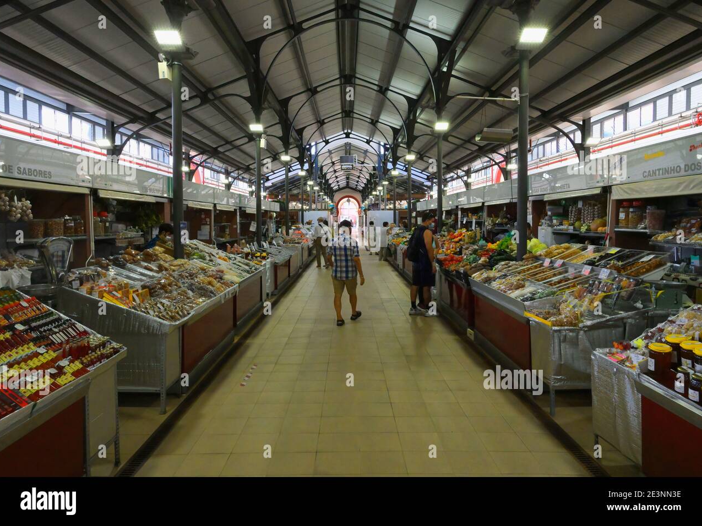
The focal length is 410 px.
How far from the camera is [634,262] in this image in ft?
14.0

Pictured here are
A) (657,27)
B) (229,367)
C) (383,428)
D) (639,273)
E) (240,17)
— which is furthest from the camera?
(240,17)

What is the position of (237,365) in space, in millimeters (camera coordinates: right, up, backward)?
(-1329, -1197, -4838)

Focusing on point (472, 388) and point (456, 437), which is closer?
point (456, 437)

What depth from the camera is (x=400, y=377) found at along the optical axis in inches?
174

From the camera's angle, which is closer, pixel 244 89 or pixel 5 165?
pixel 5 165

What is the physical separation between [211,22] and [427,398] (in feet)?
27.0

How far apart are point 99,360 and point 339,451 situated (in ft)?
5.56

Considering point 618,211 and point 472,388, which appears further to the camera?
point 618,211

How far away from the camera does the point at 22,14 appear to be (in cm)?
600

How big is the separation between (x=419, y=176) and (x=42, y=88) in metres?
27.1

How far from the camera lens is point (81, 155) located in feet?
14.7

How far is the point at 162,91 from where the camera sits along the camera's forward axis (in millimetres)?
11114

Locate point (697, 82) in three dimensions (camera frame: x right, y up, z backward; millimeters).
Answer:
(7510, 3921, -8977)

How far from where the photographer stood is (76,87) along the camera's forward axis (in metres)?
9.04

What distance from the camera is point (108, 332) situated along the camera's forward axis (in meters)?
3.50

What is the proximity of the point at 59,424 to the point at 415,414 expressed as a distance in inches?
99.7

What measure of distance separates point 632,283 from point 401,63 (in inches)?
416

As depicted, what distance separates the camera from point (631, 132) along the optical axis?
437 inches

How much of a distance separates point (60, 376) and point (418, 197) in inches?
1679

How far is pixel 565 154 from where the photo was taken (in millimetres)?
14852

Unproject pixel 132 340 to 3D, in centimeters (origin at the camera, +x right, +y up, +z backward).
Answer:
(-183, -65, -346)

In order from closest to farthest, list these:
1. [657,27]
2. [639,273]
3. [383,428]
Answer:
[383,428] < [639,273] < [657,27]
